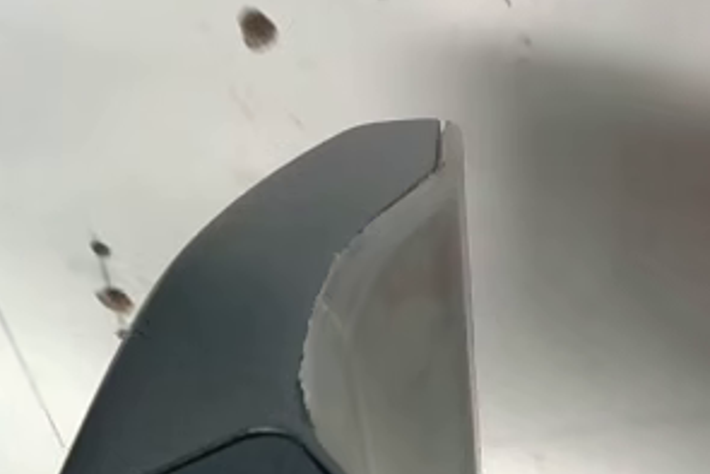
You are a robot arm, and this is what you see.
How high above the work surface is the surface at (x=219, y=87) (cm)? 0.0
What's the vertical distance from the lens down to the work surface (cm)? 18.7
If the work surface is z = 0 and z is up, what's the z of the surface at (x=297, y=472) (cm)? 14.7
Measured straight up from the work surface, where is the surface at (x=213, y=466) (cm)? 14.7
